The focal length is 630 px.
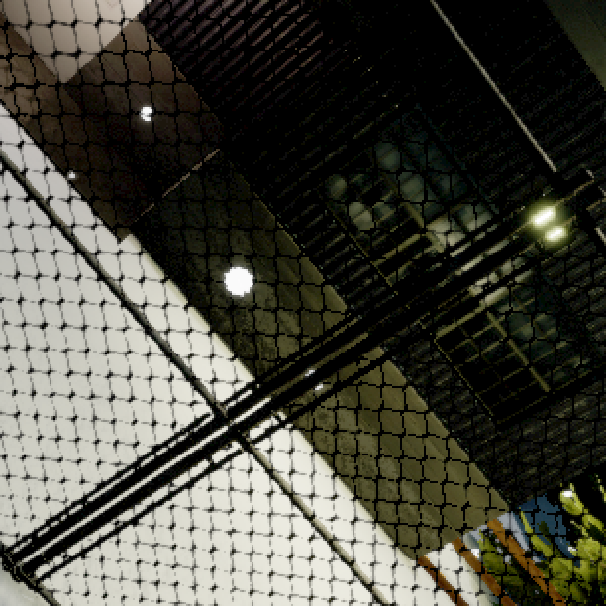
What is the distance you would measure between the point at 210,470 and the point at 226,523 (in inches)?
109

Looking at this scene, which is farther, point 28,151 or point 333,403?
point 333,403

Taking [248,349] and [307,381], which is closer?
[307,381]

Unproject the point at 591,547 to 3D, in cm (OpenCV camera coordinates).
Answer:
(461, 406, 1197)

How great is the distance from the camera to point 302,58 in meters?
8.96

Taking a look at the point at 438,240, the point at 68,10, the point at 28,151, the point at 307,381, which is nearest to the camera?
the point at 307,381

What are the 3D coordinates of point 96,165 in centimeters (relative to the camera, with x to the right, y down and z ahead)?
(-277, -184, 799)

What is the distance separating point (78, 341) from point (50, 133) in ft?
11.6

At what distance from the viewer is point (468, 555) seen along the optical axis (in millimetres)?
9603

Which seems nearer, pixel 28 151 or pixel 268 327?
pixel 28 151

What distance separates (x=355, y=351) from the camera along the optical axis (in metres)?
2.69

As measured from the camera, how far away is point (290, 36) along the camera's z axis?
8.85 metres

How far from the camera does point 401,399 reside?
27.9ft

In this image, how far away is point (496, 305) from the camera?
8310 mm

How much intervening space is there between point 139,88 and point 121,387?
216 inches

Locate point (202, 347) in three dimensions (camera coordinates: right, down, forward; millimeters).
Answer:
(-1229, 521, 7431)

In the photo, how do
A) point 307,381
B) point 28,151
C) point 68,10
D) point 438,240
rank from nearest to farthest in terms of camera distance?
point 307,381, point 28,151, point 438,240, point 68,10

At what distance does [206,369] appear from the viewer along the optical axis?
7.12 meters

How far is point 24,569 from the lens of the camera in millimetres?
3010

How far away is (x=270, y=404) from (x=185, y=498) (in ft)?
8.66

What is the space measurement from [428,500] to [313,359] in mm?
6927

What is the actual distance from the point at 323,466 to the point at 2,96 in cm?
614

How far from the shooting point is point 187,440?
2.81 meters
